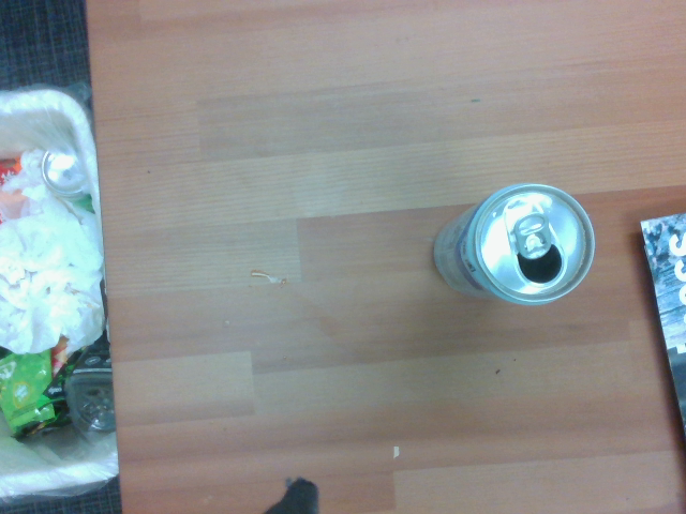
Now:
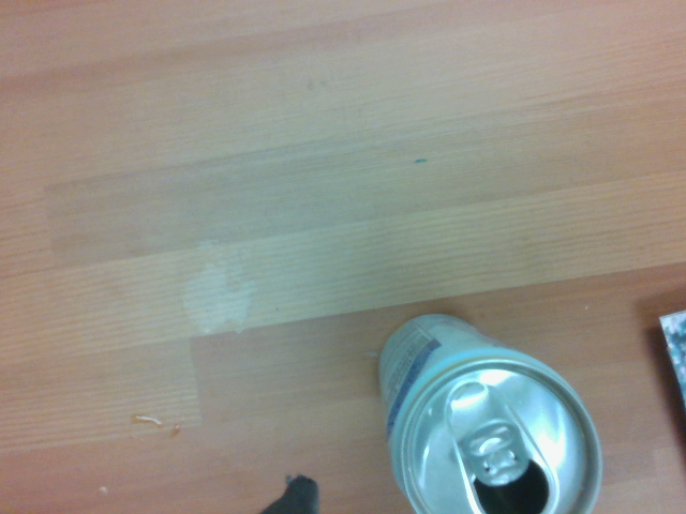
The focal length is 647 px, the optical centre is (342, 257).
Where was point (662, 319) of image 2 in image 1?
[642, 223]
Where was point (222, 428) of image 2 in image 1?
[316, 285]
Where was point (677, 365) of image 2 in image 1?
[650, 256]
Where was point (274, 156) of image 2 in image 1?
[367, 90]
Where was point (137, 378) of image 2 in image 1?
[257, 244]
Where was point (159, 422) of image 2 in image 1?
[270, 277]
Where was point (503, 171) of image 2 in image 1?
[534, 113]
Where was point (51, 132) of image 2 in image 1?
[205, 61]
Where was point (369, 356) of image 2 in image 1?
[426, 240]
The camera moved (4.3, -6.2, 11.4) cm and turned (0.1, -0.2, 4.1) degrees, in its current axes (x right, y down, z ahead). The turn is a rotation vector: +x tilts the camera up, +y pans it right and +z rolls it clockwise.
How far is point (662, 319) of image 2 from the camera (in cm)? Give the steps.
In image 1: (642, 223)
Lens distortion: small
With the camera's turn undone = (642, 223) rotated by (-0.1, 0.2, -4.1) degrees = (642, 203)
Parallax in y = 203 - 319 = -116 px
Pixels from centre = 203 - 257 = -54 px
Depth = (focal length × move down - pixels from centre × move ahead) / parallax = (647 × (-6.2) - (-54) × 11.4) / (-116) = (-4011.4 - (-615.6)) / (-116) = -3395.8 / (-116) = 29.3 cm
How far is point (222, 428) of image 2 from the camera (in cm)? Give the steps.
In image 1: (316, 285)
Lens distortion: small
With the camera's turn undone = (316, 285) rotated by (-0.1, 0.2, -4.1) degrees = (320, 288)
Parallax in y = 288 - 428 = -140 px
Pixels from centre = 288 - 257 = 31 px
Depth = (focal length × move down - pixels from centre × move ahead) / parallax = (647 × (-6.2) - 31 × 11.4) / (-140) = (-4011.4 - 353.4) / (-140) = -4364.8 / (-140) = 31.2 cm
